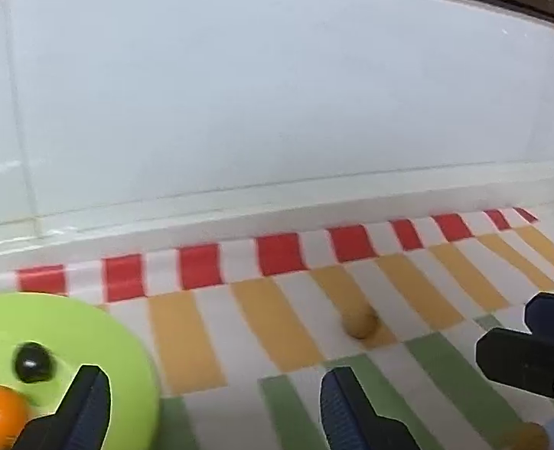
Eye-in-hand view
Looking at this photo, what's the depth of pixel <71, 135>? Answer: 12.9 in
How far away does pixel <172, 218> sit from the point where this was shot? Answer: 15.4 in
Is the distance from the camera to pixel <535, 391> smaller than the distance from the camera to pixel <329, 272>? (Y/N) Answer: Y
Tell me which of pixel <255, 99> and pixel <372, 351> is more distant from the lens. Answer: pixel <255, 99>
